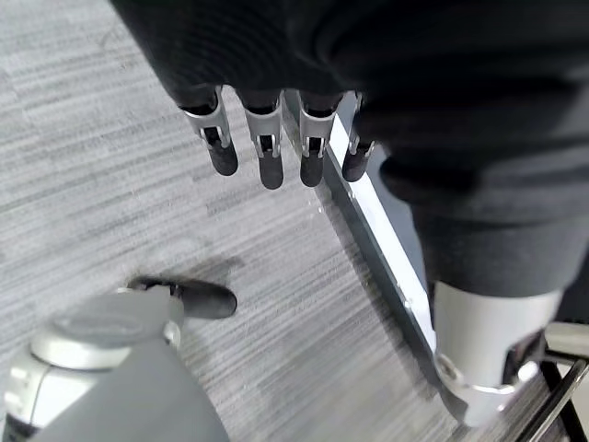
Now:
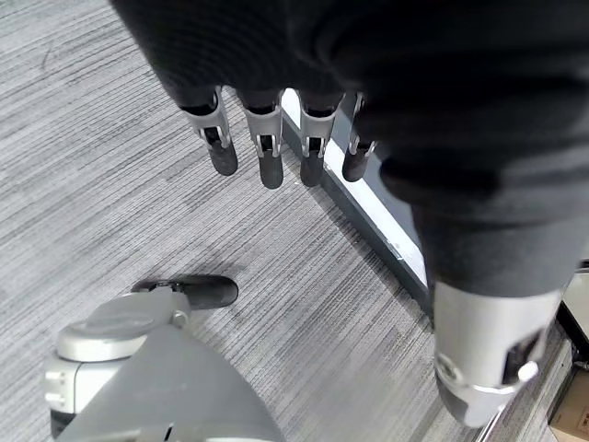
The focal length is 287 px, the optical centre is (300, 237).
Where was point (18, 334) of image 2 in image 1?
[4, 302]
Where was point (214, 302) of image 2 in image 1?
[209, 313]
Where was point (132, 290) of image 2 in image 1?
[129, 284]
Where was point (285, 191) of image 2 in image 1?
[307, 216]
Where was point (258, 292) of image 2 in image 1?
[255, 313]
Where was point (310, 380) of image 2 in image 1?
[288, 421]
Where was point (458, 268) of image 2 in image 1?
on the gripper
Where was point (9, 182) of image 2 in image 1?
[39, 147]
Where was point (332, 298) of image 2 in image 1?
[330, 338]
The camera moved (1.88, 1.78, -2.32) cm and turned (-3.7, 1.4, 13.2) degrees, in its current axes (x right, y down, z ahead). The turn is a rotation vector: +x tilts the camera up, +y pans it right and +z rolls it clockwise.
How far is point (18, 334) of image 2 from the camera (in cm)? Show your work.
Match in image 1: (4, 302)
Lens distortion: small
Without the rotation = (4, 302) rotated by (3.7, -1.4, -13.2) degrees = (16, 351)
Shift in y = 351 - 334 = 17 px
Pixels from centre = 351 - 237 = 114 px
Depth = (focal length * move down - pixels from centre * move ahead) / shift = (287 * 1.78 - 114 * (-2.32)) / 17 = (510.86 - (-264.48)) / 17 = 775.34 / 17 = 45.6 cm
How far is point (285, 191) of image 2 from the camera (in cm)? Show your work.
Match in image 1: (307, 216)
Lens distortion: small
Without the rotation = (307, 216) rotated by (3.7, -1.4, -13.2) degrees = (293, 197)
Shift in x = 293 - 285 = 8 px, too small to triangulate
Depth by eye ~ 62.8 cm
